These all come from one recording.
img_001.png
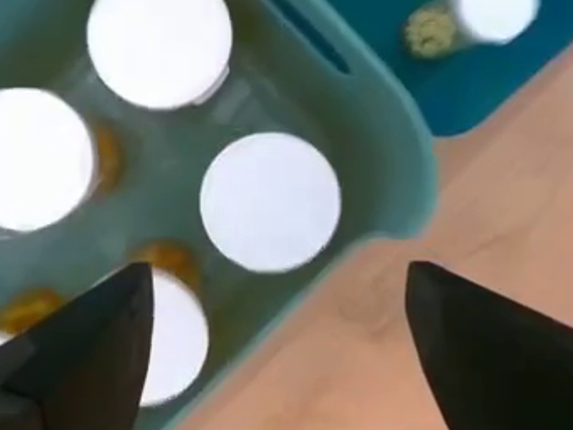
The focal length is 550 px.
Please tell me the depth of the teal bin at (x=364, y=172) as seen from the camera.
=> 20.7 cm
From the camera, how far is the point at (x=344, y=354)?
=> 25.7 cm
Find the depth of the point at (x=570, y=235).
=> 26.3 cm
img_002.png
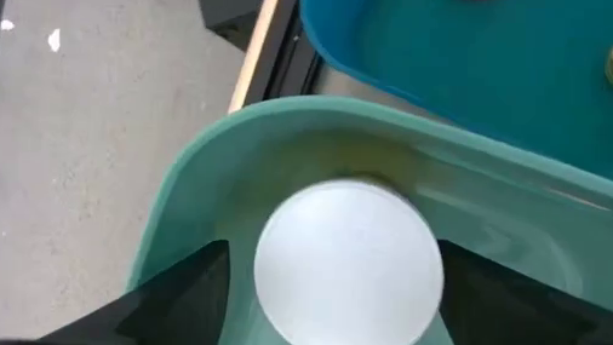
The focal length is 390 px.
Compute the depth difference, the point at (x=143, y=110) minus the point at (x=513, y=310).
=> 100.5 cm
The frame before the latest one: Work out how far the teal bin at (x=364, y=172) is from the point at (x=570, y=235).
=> 11.7 cm
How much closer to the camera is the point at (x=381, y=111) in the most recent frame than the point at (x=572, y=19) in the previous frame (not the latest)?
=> 11.7 cm
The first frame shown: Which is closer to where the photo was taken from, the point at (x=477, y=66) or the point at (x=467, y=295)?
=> the point at (x=467, y=295)
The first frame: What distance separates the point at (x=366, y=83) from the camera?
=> 17.0 cm
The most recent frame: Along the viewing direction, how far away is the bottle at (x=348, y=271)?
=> 8.7 cm
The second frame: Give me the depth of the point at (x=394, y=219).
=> 8.4 cm
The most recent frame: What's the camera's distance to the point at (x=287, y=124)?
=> 8.4 cm
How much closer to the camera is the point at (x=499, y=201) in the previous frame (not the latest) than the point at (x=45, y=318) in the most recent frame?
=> 95.5 cm
